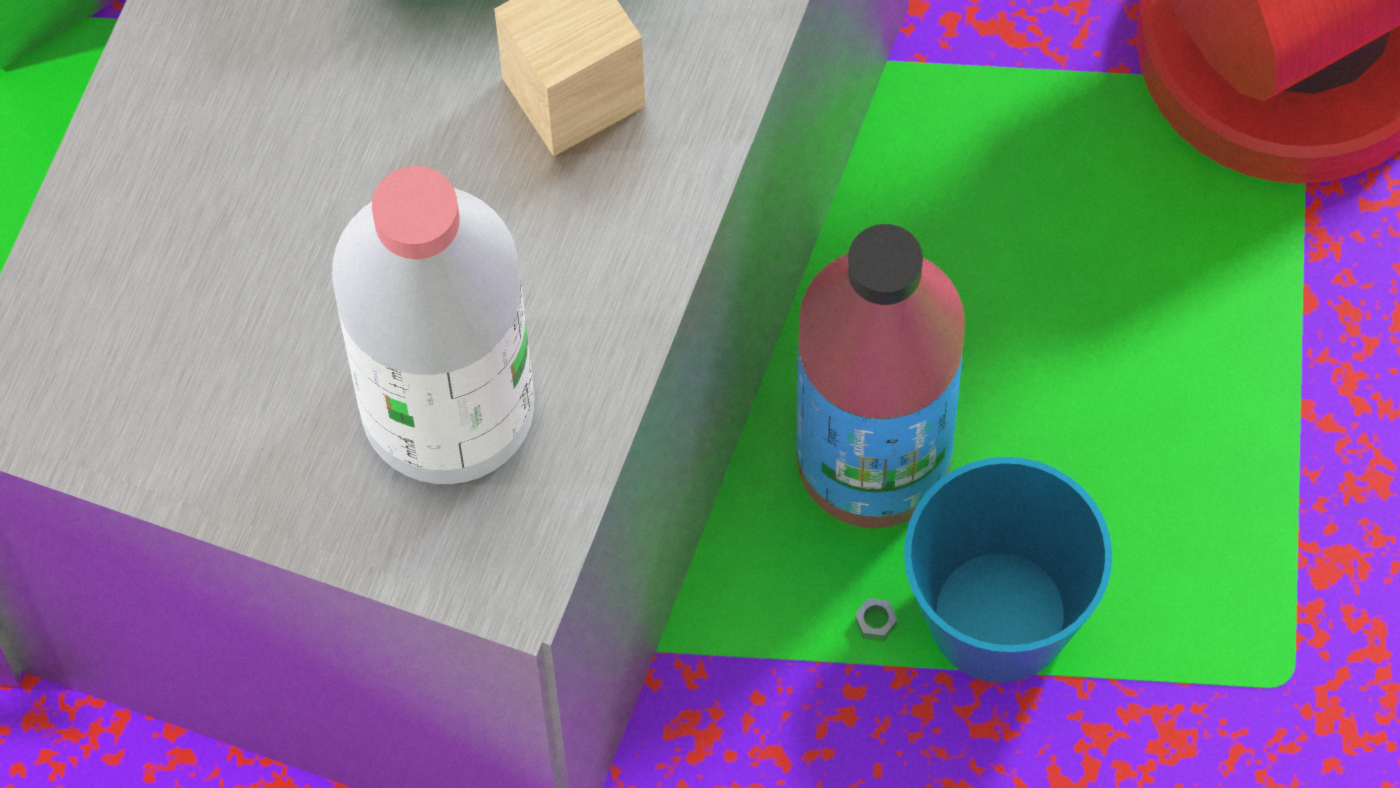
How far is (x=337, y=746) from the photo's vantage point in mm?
1992

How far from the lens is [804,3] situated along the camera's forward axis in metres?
1.88

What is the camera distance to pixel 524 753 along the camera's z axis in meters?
1.90

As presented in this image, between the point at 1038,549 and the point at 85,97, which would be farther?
the point at 1038,549

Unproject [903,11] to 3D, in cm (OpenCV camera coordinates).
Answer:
(9.3, -17.5, 217.0)

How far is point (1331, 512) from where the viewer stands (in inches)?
82.12

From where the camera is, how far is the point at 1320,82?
83.21 inches

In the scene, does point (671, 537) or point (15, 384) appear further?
point (671, 537)

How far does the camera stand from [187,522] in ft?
5.91

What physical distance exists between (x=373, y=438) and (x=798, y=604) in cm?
32.9

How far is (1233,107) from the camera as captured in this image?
6.961ft

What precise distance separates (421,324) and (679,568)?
1.297ft

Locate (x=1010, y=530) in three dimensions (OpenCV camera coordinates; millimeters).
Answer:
(135, 59, 2058)

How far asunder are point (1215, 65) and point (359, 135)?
432mm

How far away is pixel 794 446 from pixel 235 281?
349 mm

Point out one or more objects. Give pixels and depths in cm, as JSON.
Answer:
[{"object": "nut", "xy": [875, 607], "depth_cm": 206.5}]

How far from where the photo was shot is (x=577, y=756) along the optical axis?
1940 millimetres

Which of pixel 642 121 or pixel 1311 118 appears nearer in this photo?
pixel 642 121
